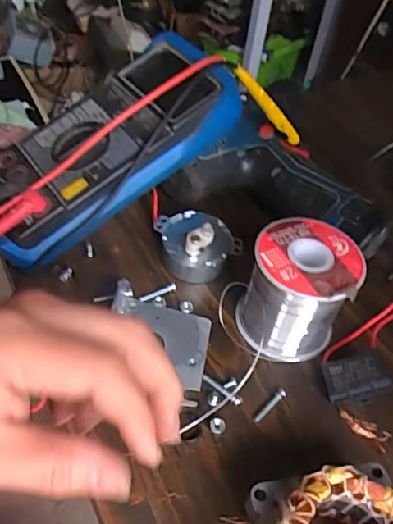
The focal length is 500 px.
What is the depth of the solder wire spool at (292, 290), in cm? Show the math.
Edge pixels: (321, 220), (279, 362)
Real span ~ 9.2 cm
Span in the image = sqrt((321 - 279)**2 + (362 - 220)**2) = 148 px
Depth = focal length * real span / span in the image = 500 * 9.2 / 148 = 31.1 cm
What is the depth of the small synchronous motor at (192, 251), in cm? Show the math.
Edge pixels: (161, 247), (241, 247)
Real span ~ 5.6 cm
Span in the image = 241 - 161 = 80 px
Depth = focal length * real span / span in the image = 500 * 5.6 / 80 = 35.0 cm
